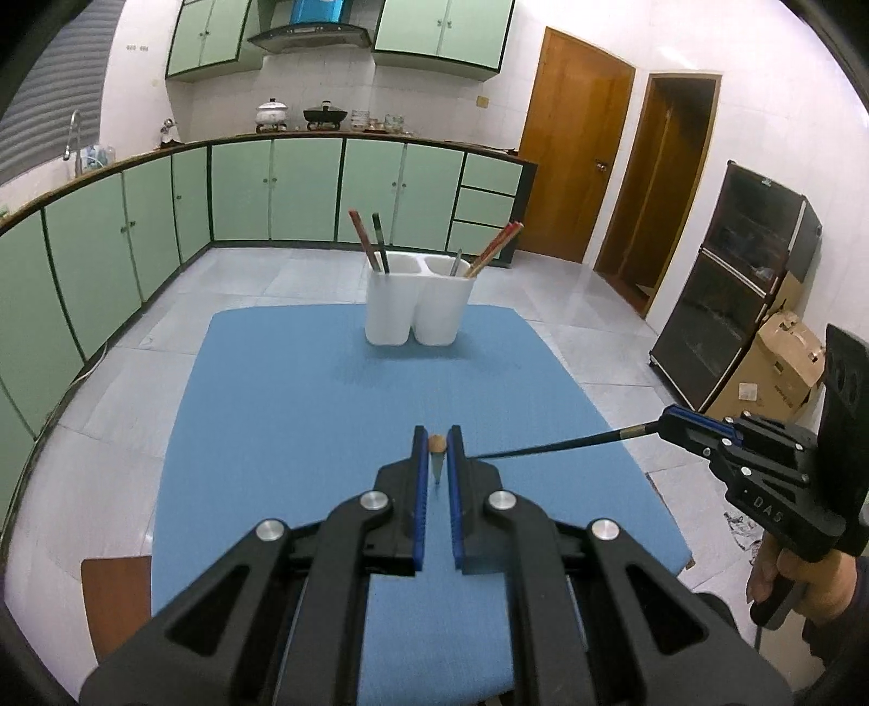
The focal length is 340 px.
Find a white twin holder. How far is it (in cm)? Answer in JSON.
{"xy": [417, 295], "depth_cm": 45.6}
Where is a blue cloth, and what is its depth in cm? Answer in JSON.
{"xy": [291, 415], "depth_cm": 35.9}
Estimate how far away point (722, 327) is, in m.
1.121
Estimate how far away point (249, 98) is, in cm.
164.9
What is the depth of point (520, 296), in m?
1.937
